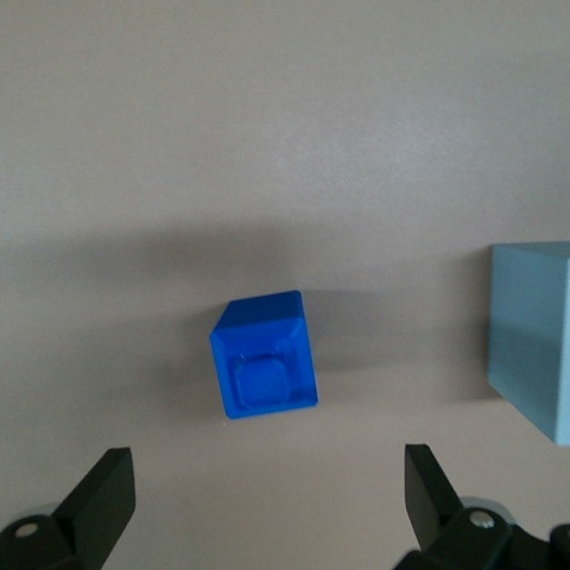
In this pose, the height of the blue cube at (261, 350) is 7 cm.
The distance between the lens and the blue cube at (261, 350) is 21 cm.
